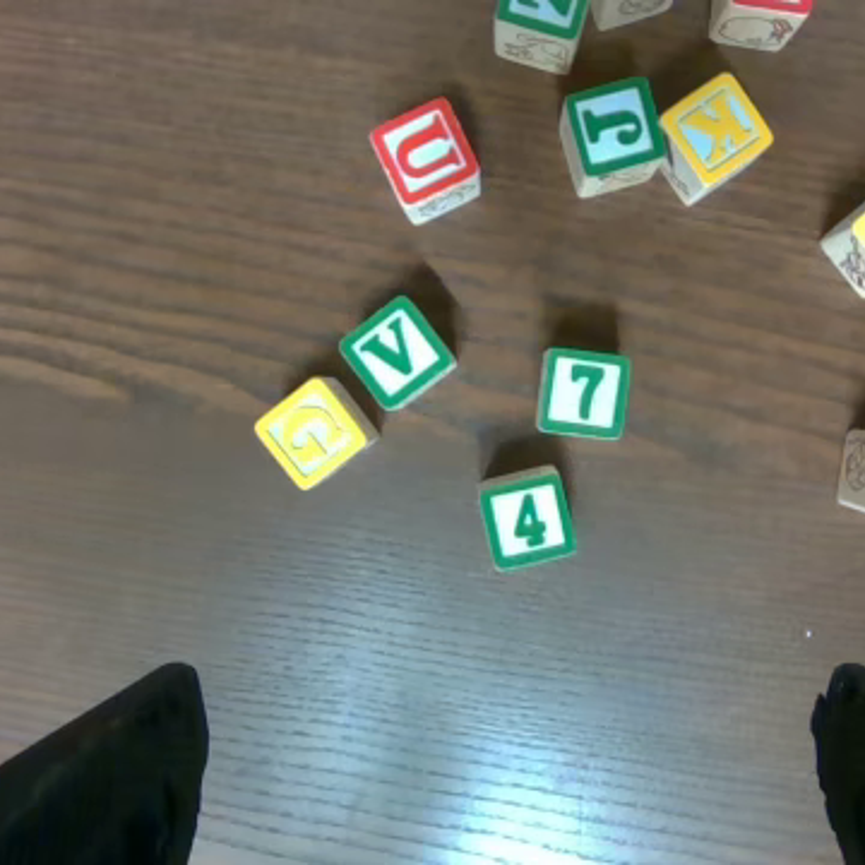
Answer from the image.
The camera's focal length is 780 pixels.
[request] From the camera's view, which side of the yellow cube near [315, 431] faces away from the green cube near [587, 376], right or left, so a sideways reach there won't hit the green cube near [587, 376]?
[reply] left
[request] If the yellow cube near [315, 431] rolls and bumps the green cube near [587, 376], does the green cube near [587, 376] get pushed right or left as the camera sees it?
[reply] right
